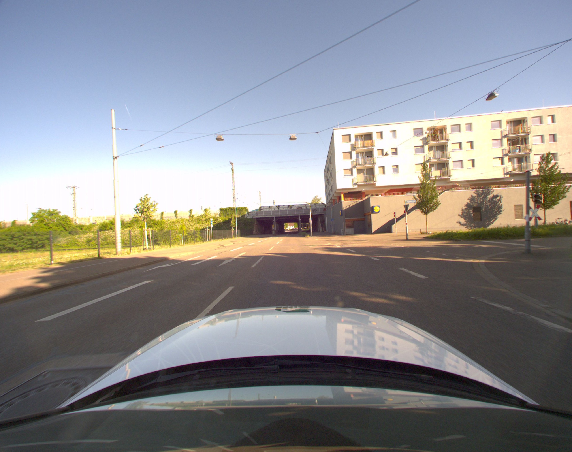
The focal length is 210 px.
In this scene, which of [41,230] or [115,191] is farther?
[41,230]

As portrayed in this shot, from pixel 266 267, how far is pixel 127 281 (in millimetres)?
4826

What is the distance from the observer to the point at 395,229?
1191 inches

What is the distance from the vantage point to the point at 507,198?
1179 inches

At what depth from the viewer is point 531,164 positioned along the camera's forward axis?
32.1 meters

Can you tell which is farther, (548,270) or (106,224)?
(106,224)

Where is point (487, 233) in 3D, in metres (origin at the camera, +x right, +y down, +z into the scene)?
(14.43, 0.60, 15.67)

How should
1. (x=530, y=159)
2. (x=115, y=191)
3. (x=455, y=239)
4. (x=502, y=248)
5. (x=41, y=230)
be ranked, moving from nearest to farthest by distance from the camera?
(x=502, y=248), (x=115, y=191), (x=455, y=239), (x=530, y=159), (x=41, y=230)

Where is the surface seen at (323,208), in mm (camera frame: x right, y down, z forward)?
(10446, -5055, 66730)

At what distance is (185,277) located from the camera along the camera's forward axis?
752 centimetres

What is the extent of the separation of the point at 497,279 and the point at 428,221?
2811 centimetres

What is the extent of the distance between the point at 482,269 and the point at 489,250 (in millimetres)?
5701

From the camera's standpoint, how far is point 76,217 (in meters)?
71.5

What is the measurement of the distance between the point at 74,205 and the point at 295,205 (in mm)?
76104

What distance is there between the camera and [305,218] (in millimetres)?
71973

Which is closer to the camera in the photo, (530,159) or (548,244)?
(548,244)

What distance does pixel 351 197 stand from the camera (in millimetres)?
36765

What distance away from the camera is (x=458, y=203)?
30071 millimetres

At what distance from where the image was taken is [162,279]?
749 cm

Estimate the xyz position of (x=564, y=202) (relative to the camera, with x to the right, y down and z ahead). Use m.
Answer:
(38.29, -3.13, 29.84)

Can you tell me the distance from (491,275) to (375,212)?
27.0m

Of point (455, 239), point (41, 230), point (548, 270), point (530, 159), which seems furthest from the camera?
point (41, 230)

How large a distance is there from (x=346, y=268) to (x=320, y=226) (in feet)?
184
